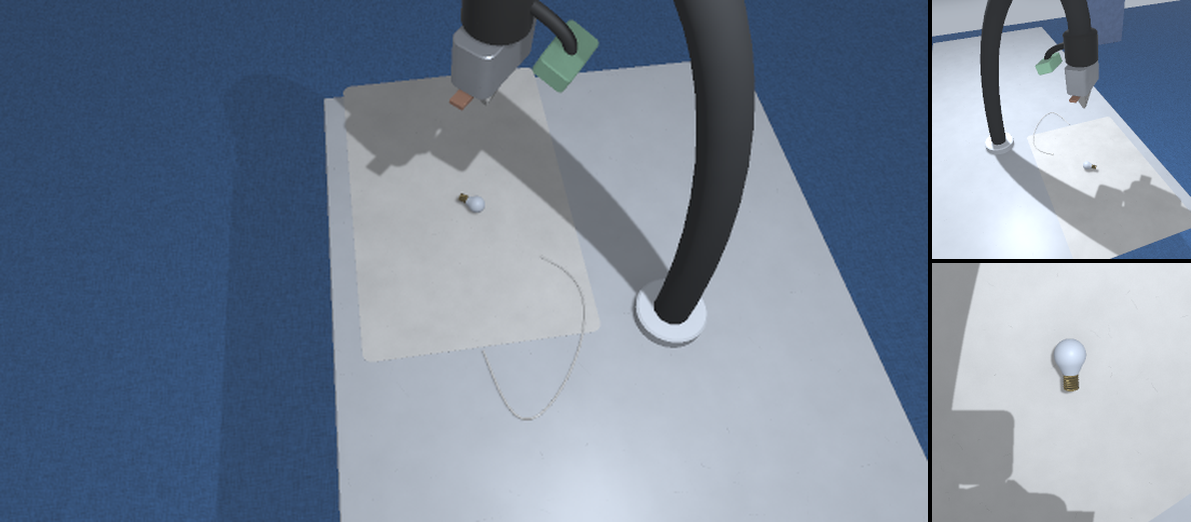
**Which is nearer to the camera, would you say: pixel (934, 443) or the bulb at (1069, 362)?**
the bulb at (1069, 362)

**What depth would a depth sensor at the camera report for pixel (1017, 452)? Roughly is fine.**
34 cm

**is pixel (1146, 295) more distant from the lens than pixel (1160, 495)**
no

**Find the depth of pixel (1184, 353). Roughly is fine.**
32 cm

**what is distance of pixel (953, 479) to the camera
Roughly is fine.**
35 cm

